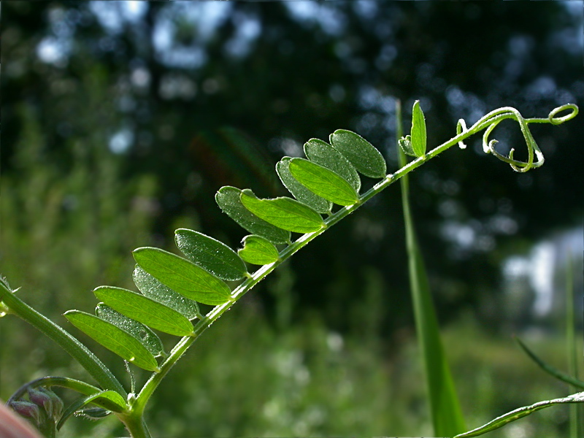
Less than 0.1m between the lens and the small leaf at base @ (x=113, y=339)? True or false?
false

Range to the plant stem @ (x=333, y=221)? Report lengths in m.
0.149m

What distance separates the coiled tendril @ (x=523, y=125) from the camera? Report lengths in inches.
5.3in

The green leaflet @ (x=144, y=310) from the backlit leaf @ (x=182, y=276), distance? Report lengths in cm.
0.9cm

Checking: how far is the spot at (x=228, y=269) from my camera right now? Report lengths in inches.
6.2in

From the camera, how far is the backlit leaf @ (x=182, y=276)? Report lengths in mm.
149mm

